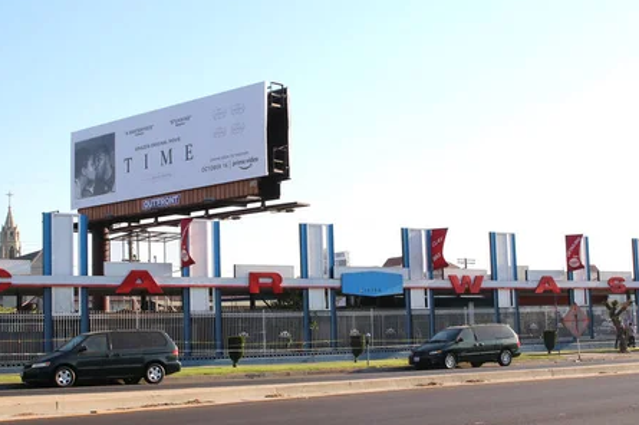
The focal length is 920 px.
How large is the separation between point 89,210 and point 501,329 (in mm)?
26286

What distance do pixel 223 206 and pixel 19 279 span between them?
11.6m

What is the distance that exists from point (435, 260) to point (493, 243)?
5.00m

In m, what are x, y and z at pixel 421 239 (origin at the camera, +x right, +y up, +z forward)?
(5.59, -1.46, 50.23)

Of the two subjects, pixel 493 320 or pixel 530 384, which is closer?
pixel 530 384

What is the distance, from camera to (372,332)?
46567 mm

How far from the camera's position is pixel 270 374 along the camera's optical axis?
3244cm

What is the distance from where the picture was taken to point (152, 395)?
57.8 feet

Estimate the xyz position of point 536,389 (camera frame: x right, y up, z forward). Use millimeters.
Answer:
(4909, -4015, 20667)

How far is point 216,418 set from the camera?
15237 millimetres

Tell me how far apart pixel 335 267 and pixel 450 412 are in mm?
31369

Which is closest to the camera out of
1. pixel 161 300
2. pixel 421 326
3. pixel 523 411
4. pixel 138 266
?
pixel 523 411

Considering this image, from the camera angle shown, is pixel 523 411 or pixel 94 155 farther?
pixel 94 155

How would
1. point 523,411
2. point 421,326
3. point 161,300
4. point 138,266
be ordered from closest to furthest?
point 523,411, point 138,266, point 421,326, point 161,300

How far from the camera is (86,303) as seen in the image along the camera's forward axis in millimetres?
39863

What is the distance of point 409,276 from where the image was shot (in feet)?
163

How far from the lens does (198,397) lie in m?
18.2

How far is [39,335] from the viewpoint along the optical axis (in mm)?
37475

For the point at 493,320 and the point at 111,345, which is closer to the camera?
the point at 111,345

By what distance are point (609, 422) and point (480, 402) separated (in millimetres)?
4015

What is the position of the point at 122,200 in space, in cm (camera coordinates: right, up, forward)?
(-1059, 65, 4945)

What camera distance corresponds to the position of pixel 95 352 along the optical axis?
2631 centimetres

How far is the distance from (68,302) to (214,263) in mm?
7231
